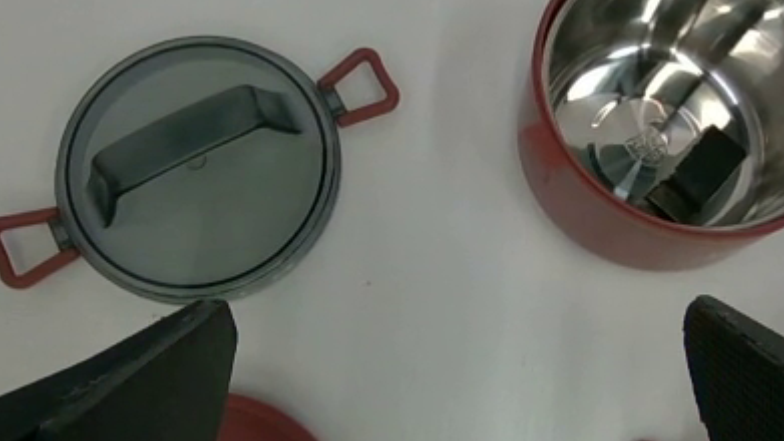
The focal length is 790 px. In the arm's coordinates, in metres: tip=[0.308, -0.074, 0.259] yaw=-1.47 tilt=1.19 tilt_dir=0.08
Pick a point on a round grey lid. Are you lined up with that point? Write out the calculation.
Round grey lid: at (199, 157)
Where the gripper would land if it went straight down: (430, 413)
Gap right in the picture ≈ -0.119 m
Gap up in the picture ≈ 0.124 m
Picture right, in the arm's axes = (cos(yaw), sin(yaw)) = (cos(-1.47), sin(-1.47)) = (0.101, -0.995)
Picture up, in the arm's axes = (-sin(yaw), cos(yaw)) = (0.995, 0.101)
Move = gap right × picture right + gap up × picture up = -0.119 × (0.101, -0.995) + 0.124 × (0.995, 0.101) = (0.111, 0.131) m
New position = tip + move = (0.308, -0.074) + (0.111, 0.131) = (0.419, 0.057) m
Distance to move = √(0.111² + 0.131²) = 0.172 m
Lined up (within 0.02 m)? 0.172 ≥ 0.02, so no
